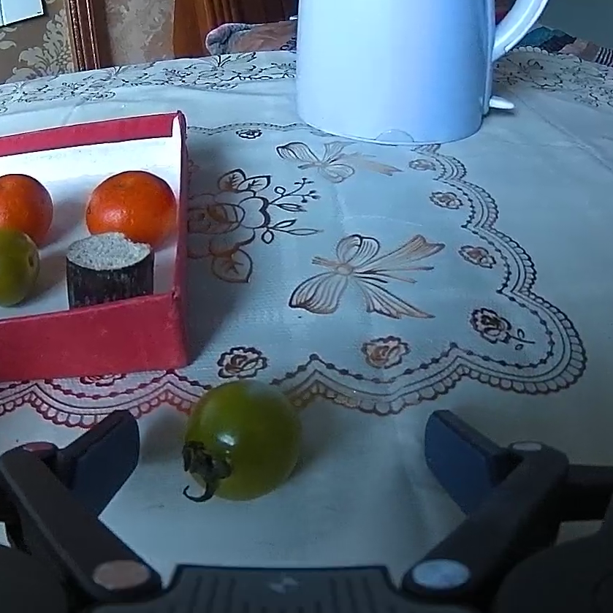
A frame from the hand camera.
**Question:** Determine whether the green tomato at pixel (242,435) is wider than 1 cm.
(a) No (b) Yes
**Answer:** b

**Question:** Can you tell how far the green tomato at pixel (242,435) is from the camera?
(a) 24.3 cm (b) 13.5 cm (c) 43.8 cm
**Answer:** b

